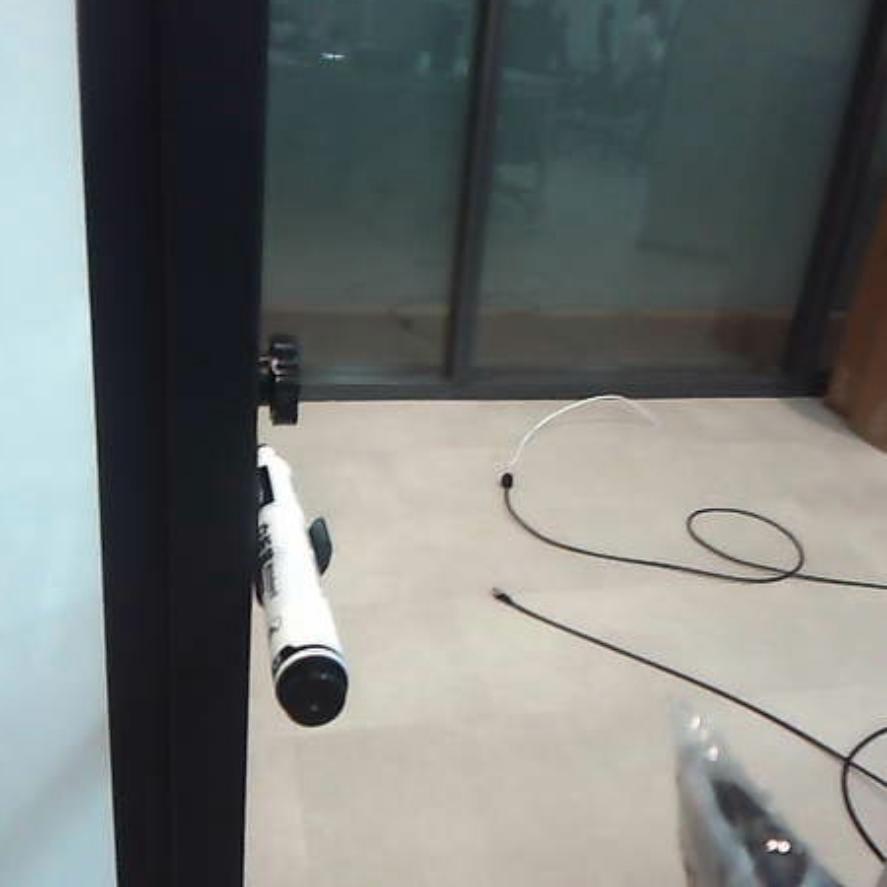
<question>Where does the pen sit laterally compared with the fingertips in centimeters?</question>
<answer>left: 2.0 cm</answer>
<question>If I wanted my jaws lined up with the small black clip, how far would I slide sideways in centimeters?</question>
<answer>left: 2.3 cm</answer>
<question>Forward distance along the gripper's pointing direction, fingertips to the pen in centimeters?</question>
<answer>roughly 8.8 cm</answer>
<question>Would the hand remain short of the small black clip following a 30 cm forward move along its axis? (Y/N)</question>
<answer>N</answer>
